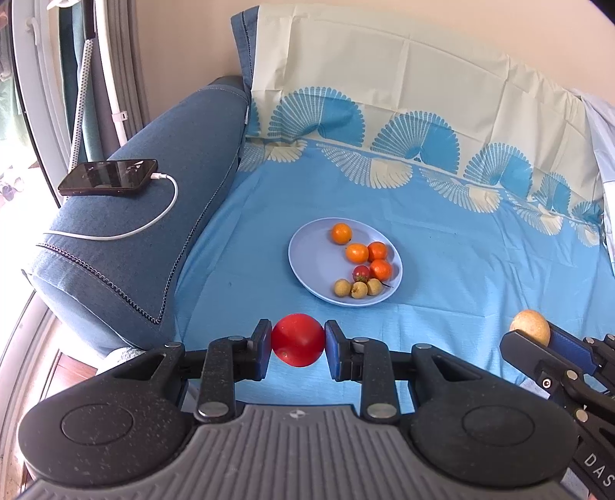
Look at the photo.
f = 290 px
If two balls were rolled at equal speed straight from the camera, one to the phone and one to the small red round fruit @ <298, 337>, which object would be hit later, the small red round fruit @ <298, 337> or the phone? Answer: the phone
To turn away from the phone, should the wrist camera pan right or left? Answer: right
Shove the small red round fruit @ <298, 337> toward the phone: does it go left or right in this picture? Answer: left
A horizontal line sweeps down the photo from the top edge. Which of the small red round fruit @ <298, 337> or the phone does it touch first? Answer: the phone
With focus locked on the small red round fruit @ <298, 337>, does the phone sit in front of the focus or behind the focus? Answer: behind the focus
